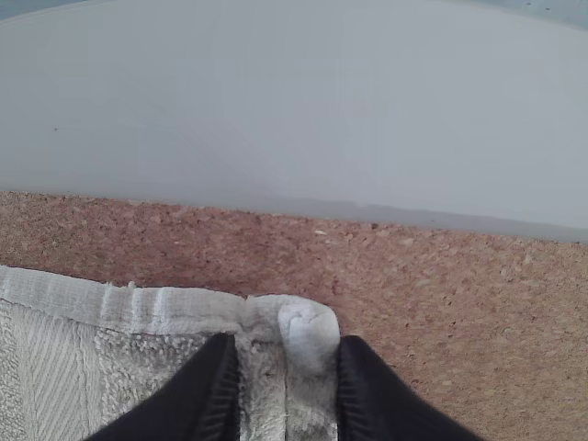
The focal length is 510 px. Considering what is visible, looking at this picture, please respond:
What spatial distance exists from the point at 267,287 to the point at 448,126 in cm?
5.4

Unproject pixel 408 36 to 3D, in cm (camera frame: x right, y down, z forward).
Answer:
(2.6, -4.7, 11.0)

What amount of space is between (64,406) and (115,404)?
1.7cm

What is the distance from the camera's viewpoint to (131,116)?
0.384ft

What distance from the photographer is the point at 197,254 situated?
108 mm

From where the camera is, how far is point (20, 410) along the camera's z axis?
0.368 ft

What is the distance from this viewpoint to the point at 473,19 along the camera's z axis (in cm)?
10.8

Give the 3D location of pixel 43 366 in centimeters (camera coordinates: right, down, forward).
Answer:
(-6.6, 3.5, 11.0)

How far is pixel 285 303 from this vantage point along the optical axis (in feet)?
0.338

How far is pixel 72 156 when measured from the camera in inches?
4.67

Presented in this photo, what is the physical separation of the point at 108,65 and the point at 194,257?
0.058 meters

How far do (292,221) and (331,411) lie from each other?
0.041 meters

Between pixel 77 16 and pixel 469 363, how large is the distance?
0.450ft

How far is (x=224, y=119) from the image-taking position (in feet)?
0.376

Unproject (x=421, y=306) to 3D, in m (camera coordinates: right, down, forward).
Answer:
(0.025, 0.016, 0.103)

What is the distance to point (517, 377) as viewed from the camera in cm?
10.0

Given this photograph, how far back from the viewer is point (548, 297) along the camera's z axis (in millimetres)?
100

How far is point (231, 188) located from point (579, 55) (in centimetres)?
9.6
